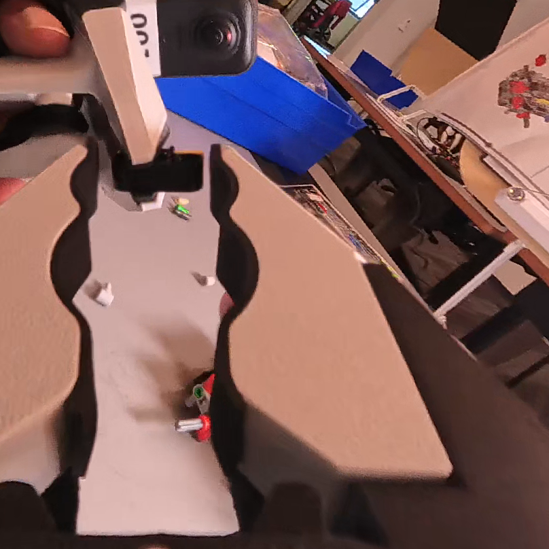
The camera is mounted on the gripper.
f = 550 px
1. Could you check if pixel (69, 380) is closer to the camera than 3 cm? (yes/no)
No
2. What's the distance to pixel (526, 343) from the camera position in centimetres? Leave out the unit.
215
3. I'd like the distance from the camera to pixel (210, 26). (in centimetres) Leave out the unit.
25
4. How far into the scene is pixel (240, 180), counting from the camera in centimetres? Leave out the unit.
12
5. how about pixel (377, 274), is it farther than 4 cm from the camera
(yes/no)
Yes
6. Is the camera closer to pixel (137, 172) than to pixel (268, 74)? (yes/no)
Yes
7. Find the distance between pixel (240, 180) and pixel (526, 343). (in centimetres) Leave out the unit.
220
